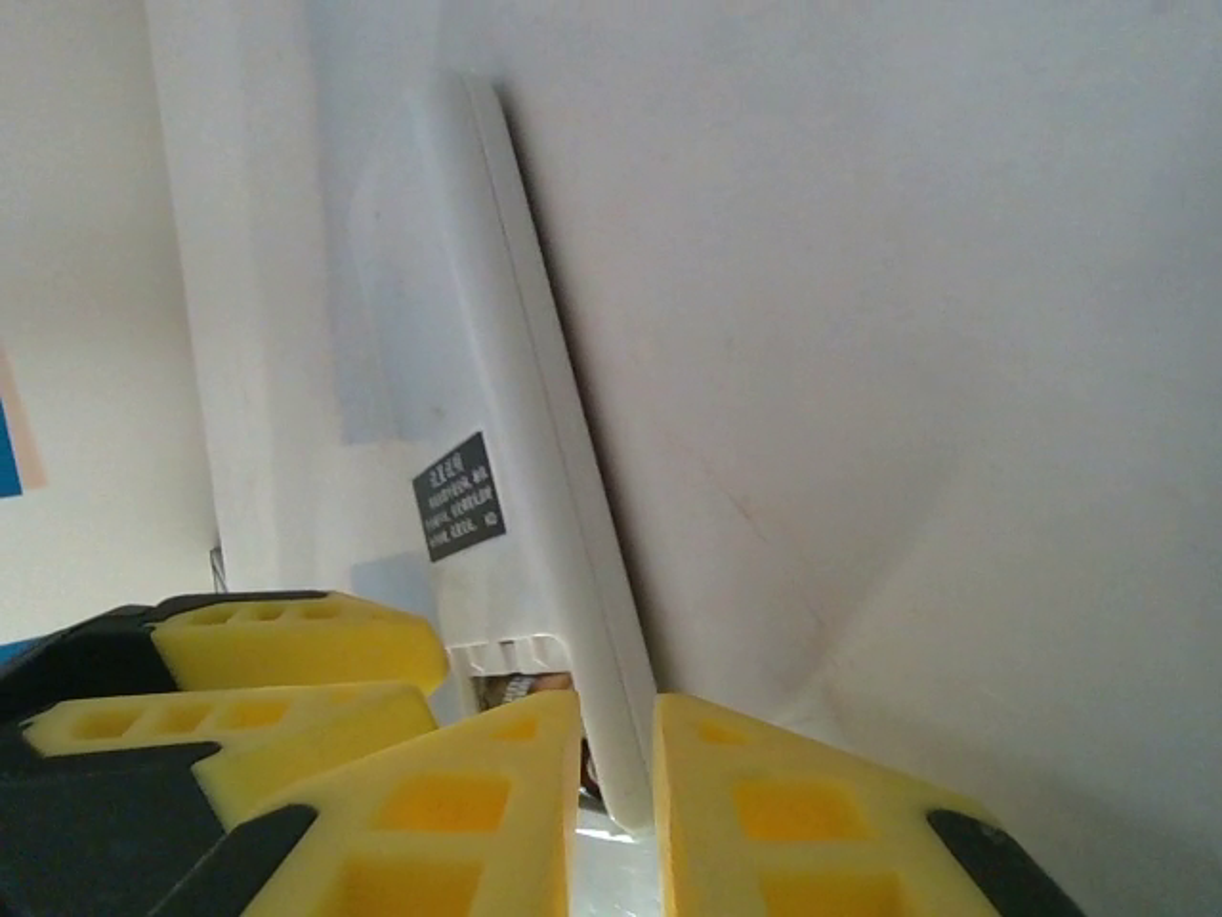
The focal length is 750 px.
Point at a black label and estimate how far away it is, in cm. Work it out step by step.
Location: (455, 488)
Endpoints: (446, 456), (469, 546)
Size in the image = sqrt((469 - 446)^2 + (546 - 456)^2) = 93 px
True size: about 1.7 cm
Depth = focal length * true size / size in the image = 750 * 1.7 / 93 = 13.7 cm
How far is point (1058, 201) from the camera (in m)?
0.063
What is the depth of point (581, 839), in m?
0.155
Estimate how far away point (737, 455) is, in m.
0.100
